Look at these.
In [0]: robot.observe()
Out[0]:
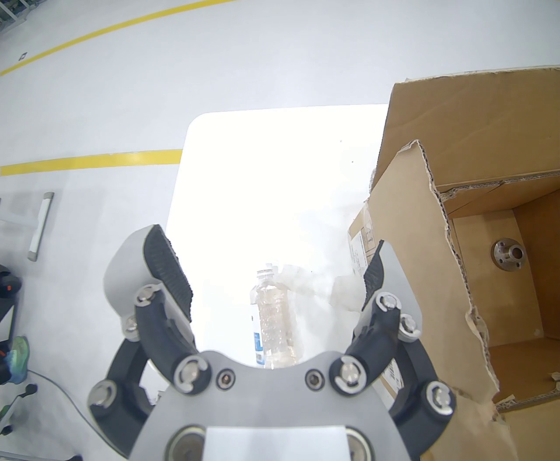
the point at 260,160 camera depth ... 458 mm
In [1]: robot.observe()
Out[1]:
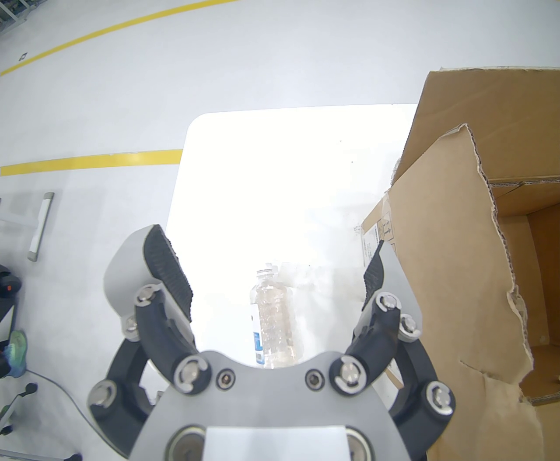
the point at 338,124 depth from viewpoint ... 446 mm
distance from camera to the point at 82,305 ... 1134 mm
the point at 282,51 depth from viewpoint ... 1300 mm
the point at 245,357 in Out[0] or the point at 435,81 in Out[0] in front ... the point at 435,81 in Out[0]
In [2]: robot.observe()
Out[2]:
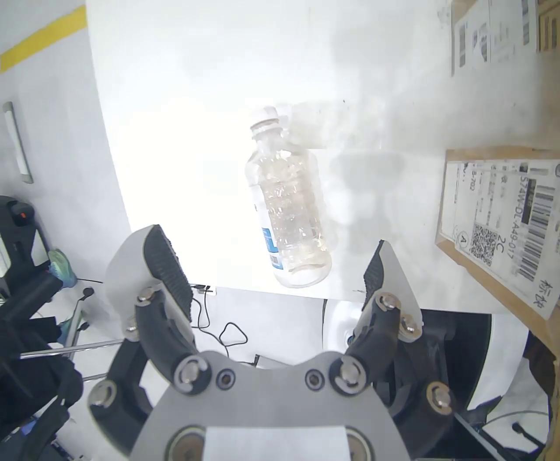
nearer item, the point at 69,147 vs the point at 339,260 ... the point at 339,260
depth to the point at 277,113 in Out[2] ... 223 mm
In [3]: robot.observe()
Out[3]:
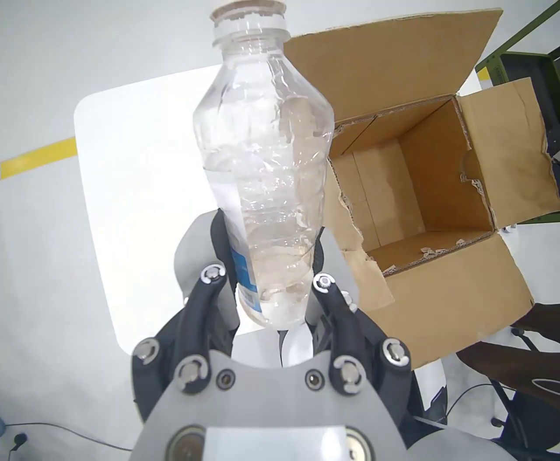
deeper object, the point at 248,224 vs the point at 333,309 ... the point at 248,224
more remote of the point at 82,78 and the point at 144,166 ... the point at 82,78
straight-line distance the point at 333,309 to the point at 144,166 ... 497 mm
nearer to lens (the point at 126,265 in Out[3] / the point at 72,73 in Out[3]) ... the point at 126,265 in Out[3]
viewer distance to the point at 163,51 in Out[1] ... 1495 mm
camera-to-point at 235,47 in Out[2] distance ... 210 mm
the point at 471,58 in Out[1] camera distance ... 1079 mm
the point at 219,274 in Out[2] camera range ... 317 mm
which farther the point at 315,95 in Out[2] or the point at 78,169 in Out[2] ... the point at 78,169 in Out[2]
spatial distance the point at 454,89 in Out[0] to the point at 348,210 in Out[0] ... 265 mm
